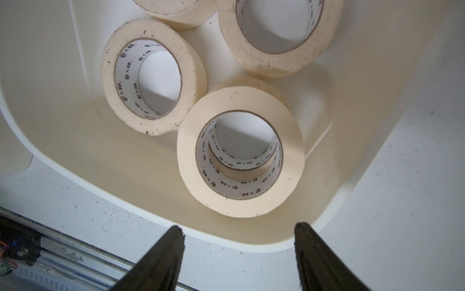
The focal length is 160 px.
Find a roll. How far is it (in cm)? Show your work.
Location: (143, 37)
Edge pixels: (116, 114), (181, 37)
Size in the image = sqrt((181 - 116)^2 + (114 - 37)^2) = 101 px
Physical size: about 11.2 cm
Distance = focal length * physical size / size in the image = 160 * 11.2 / 101 = 17.7 cm
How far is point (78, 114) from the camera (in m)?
0.197
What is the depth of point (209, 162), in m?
0.177
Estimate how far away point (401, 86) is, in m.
0.115
